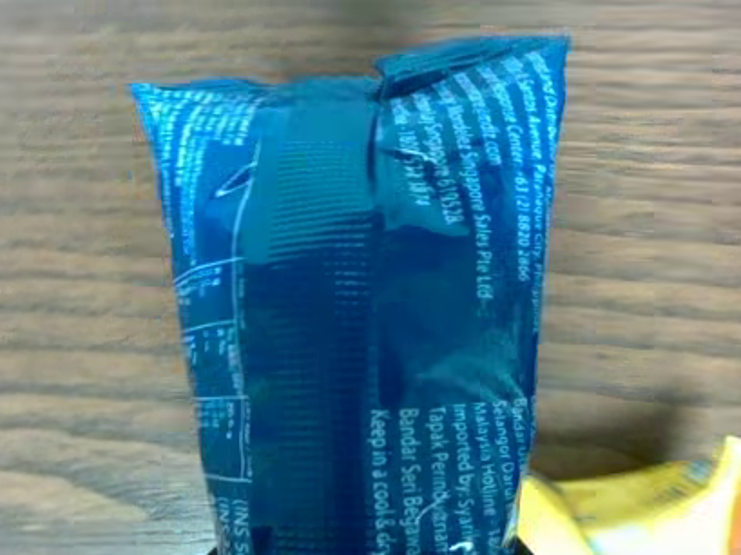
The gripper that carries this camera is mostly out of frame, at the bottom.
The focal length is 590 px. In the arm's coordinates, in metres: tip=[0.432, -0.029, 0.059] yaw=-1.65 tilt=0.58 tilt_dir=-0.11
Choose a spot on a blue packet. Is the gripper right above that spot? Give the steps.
Blue packet: at (365, 360)
Where the gripper would land: (363, 531)
Error right in the picture ≈ -0.001 m
Error up in the picture ≈ 0.026 m
Picture right, in the arm's axes = (cos(yaw), sin(yaw)) = (cos(-1.65), sin(-1.65)) = (-0.079, -0.997)
Picture up, in the arm's axes = (-sin(yaw), cos(yaw)) = (0.997, -0.079)
Move = error right × picture right + error up × picture up = -0.001 × (-0.079, -0.997) + 0.026 × (0.997, -0.079) = (0.026, -0.001) m
New position = tip + move = (0.432, -0.029) + (0.026, -0.001) = (0.458, -0.030) m
Distance to move = √(0.026² + (-0.001)²) = 0.026 m
Lined up (within 0.02 m)? 0.026 ≥ 0.02, so no
